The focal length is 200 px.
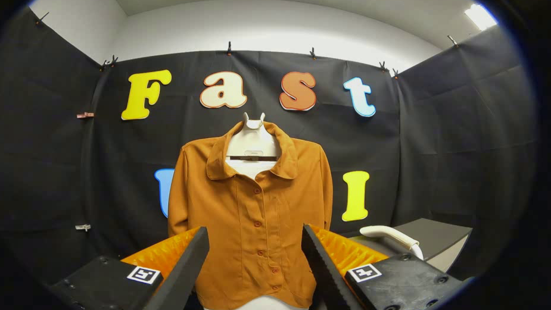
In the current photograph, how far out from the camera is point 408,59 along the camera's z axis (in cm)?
125.4

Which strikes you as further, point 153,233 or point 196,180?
point 153,233

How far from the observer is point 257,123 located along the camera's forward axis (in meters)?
0.511

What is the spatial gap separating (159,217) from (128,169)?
30.1 centimetres

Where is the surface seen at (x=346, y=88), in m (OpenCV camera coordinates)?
(0.432, -0.446, 1.046)

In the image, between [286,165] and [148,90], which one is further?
[148,90]

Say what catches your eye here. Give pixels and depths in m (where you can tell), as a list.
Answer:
- white steamer [395,236]: 0.458 m
- dark side table [436,234]
- brown shirt [252,216]: 0.453 m

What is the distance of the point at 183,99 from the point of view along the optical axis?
833 millimetres

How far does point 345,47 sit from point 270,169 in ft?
4.163

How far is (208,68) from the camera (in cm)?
88.4

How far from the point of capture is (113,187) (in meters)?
0.693

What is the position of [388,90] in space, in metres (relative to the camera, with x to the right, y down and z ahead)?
(0.812, -0.505, 1.135)

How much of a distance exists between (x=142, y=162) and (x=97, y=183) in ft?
1.053

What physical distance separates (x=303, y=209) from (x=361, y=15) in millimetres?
2048

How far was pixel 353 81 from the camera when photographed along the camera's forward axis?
3.499 ft

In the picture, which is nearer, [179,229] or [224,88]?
[179,229]

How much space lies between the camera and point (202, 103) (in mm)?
855

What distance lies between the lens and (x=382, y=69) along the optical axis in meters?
1.158
